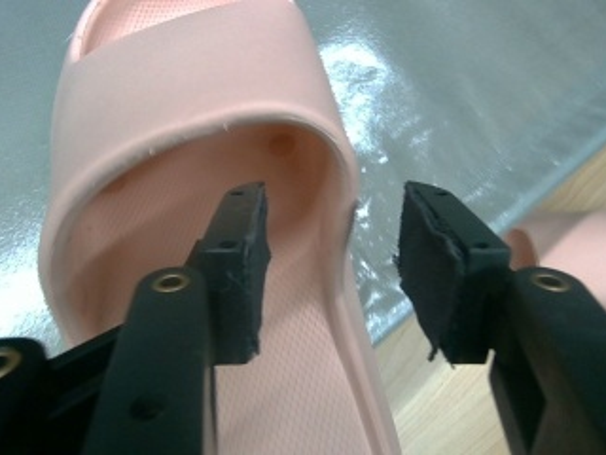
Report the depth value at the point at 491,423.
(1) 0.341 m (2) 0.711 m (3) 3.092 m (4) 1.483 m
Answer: 1
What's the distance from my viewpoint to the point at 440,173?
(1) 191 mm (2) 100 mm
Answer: 1
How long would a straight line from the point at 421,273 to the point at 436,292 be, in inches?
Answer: 0.3 in.
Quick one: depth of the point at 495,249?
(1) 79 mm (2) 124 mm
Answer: 1
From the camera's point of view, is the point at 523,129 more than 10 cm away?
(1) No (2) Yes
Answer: 2
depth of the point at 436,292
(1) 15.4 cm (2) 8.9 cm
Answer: 2
